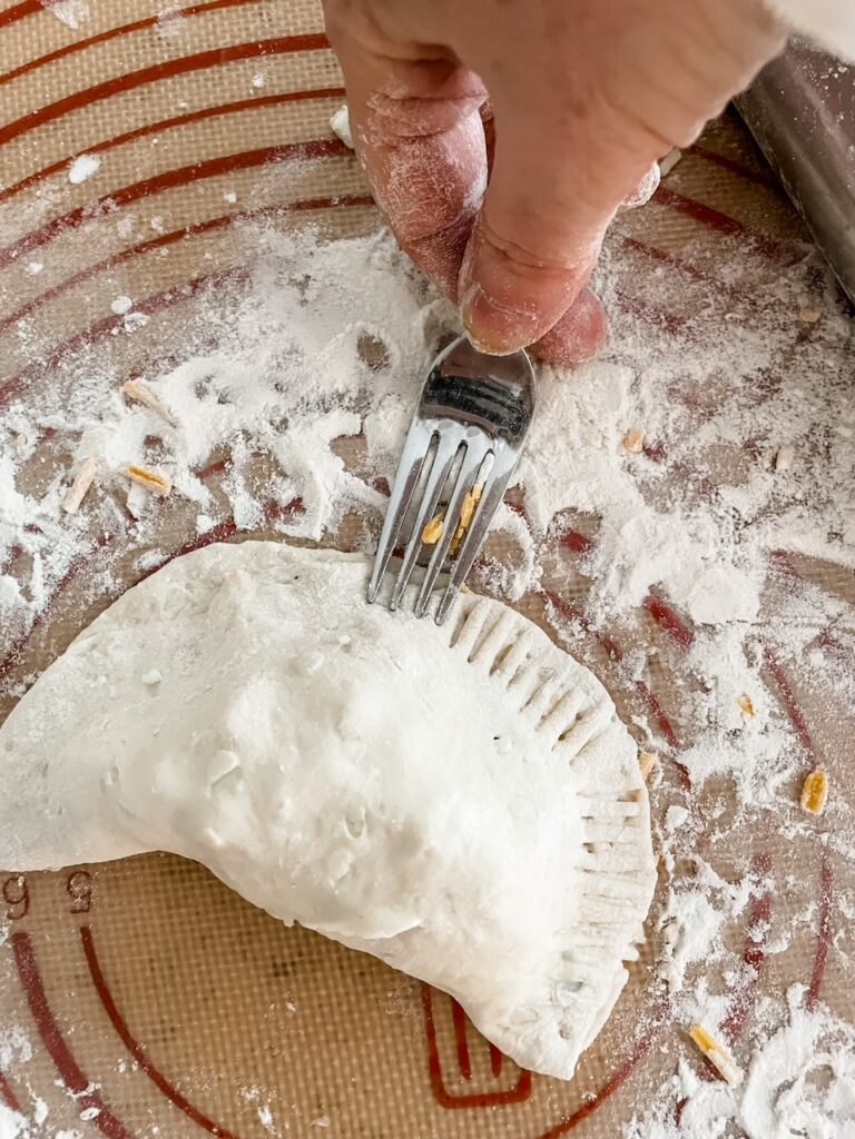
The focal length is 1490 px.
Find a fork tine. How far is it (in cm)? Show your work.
Position in the image: (400, 499)
Edges: (369, 602), (421, 424)
Size in pixels = √((421 - 369)² + (602 - 424)²) = 185 px
Real size ≈ 4.2 cm
Depth = focal length · real size / size in pixels = 1490 · 4.2 / 185 = 33.8 cm
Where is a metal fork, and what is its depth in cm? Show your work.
Position in the image: (455, 466)
Edges: (416, 614), (493, 357)
Size in pixels = √((493 - 416)² + (614 - 357)²) = 268 px
Real size ≈ 6.2 cm
Depth = focal length · real size / size in pixels = 1490 · 6.2 / 268 = 34.5 cm
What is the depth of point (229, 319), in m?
0.357
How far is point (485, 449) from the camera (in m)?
0.341
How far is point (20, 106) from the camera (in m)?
0.364
